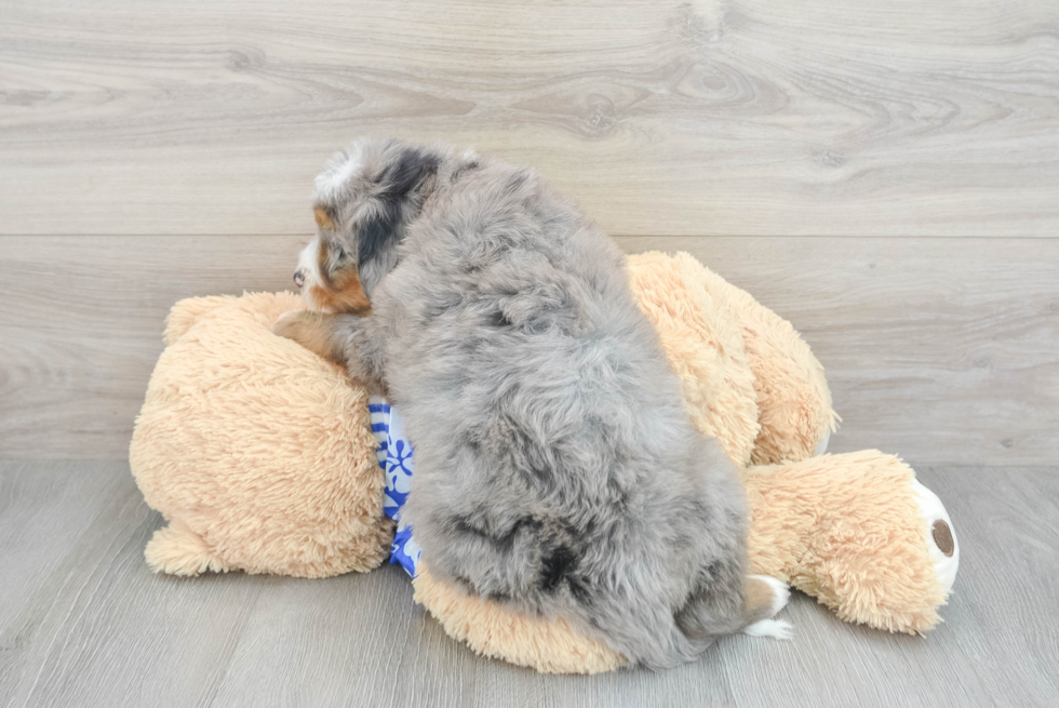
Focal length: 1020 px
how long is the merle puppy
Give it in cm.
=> Best guess, 37.9 cm.
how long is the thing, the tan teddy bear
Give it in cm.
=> Around 57.6 cm long.
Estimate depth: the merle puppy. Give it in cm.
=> Approximately 61.3 cm.
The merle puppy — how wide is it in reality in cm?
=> roughly 18.9 cm
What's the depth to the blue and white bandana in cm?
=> Estimated at 73.8 cm.
